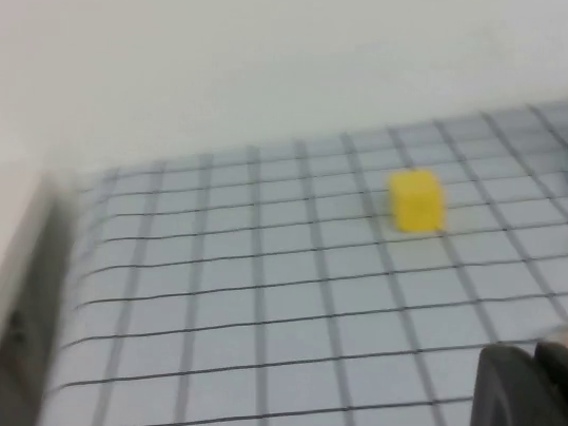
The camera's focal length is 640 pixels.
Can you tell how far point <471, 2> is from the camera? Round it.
Approximately 26 inches.
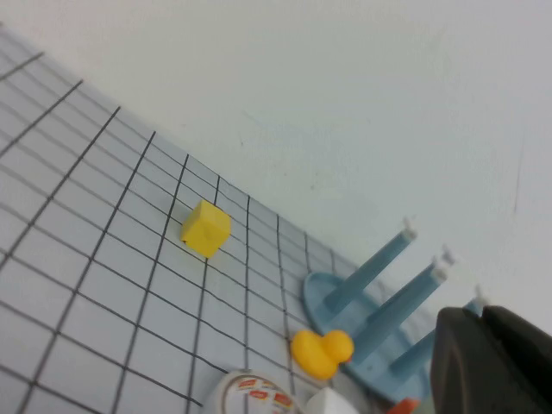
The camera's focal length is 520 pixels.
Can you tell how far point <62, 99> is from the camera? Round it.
Approximately 22 inches.
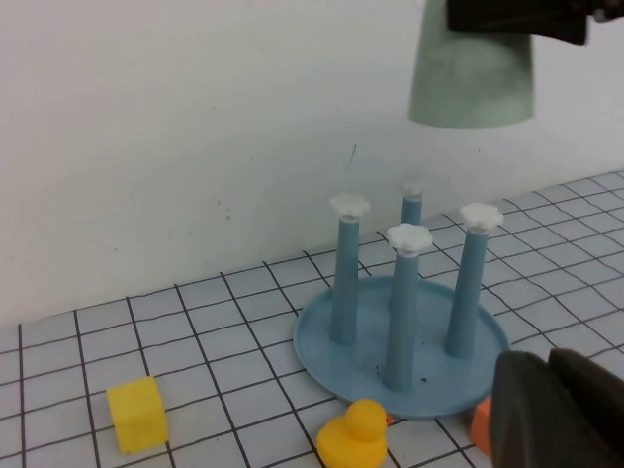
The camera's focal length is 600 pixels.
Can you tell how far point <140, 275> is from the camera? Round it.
Approximately 25 inches.
